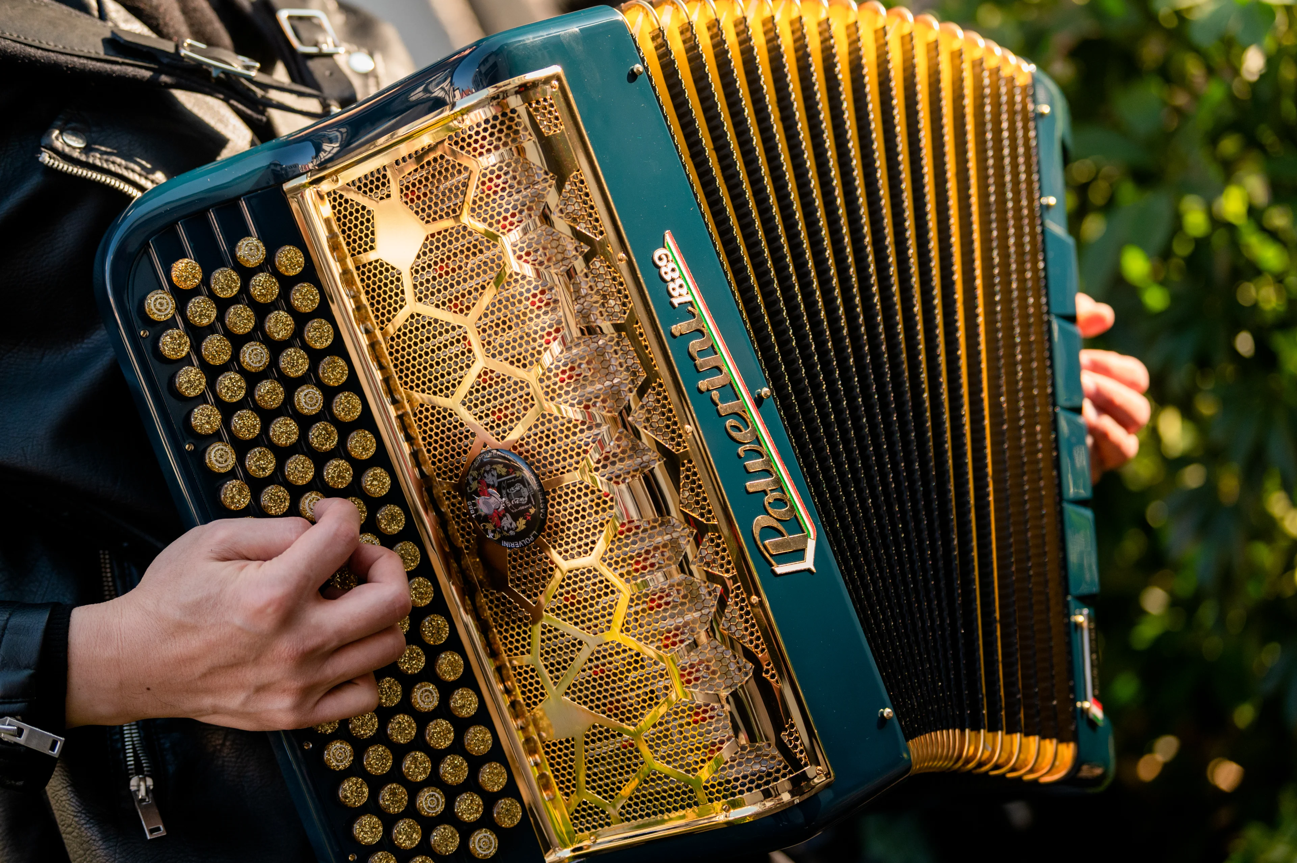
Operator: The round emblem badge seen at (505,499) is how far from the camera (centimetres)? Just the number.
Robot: 51.9
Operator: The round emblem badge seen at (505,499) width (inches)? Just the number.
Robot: 1.9
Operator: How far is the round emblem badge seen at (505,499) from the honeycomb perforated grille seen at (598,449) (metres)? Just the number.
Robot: 0.050
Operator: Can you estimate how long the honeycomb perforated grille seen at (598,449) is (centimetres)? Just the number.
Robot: 32.8
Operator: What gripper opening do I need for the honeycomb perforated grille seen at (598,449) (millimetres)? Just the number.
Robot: 118
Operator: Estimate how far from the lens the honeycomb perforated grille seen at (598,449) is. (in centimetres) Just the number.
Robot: 50.8
